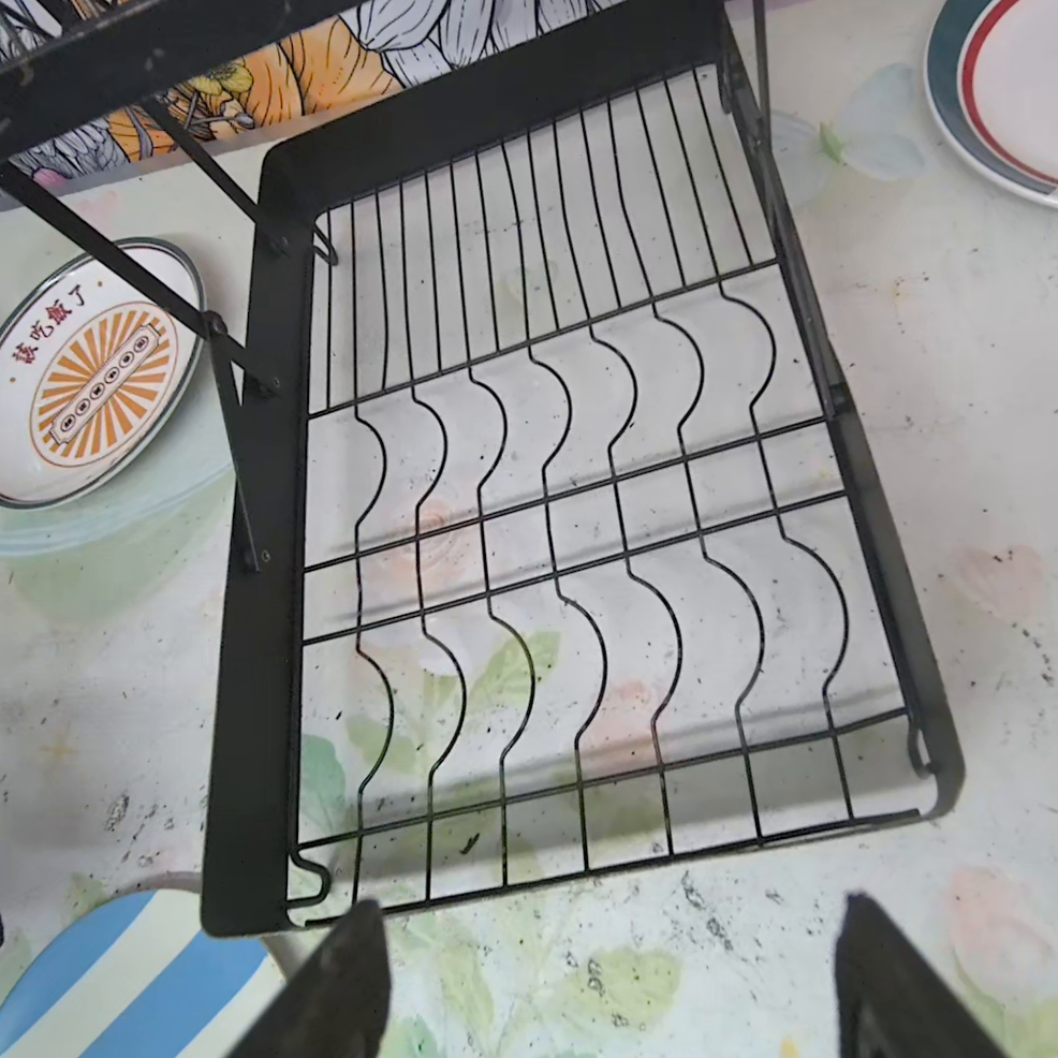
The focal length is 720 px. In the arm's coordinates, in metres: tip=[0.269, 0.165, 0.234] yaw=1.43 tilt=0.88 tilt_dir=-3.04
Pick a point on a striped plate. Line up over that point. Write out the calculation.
Striped plate: at (132, 1004)
Going straight down, the gripper lands at: (757, 865)
Offset right in the image ≈ -0.304 m
Offset up in the image ≈ -0.058 m
Image right, in the arm's axes = (cos(yaw), sin(yaw)) = (cos(1.43), sin(1.43)) = (0.140, 0.990)
Image up, in the arm's axes = (-sin(yaw), cos(yaw)) = (-0.990, 0.140)
Move = offset right × image right + offset up × image up = -0.304 × (0.140, 0.990) + (-0.058) × (-0.990, 0.140) = (0.015, -0.309) m
Target = tip + move = (0.269, 0.165) + (0.015, -0.309) = (0.284, -0.144) m
Distance to move = √(0.015² + (-0.309)²) = 0.309 m
Lined up before the move (within 0.02 m)? 0.309 ≥ 0.02, so no
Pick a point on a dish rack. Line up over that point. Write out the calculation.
Dish rack: at (576, 646)
Going straight down, the gripper lands at: (757, 865)
Offset right in the image ≈ -0.076 m
Offset up in the image ≈ 0.089 m
Image right, in the arm's axes = (cos(yaw), sin(yaw)) = (cos(1.43), sin(1.43)) = (0.140, 0.990)
Image up, in the arm's axes = (-sin(yaw), cos(yaw)) = (-0.990, 0.140)
Move = offset right × image right + offset up × image up = -0.076 × (0.140, 0.990) + 0.089 × (-0.990, 0.140) = (-0.099, -0.063) m
Target = tip + move = (0.269, 0.165) + (-0.099, -0.063) = (0.170, 0.102) m
Distance to move = √((-0.099)² + (-0.063)²) = 0.117 m
Lined up before the move (within 0.02 m)? 0.117 ≥ 0.02, so no
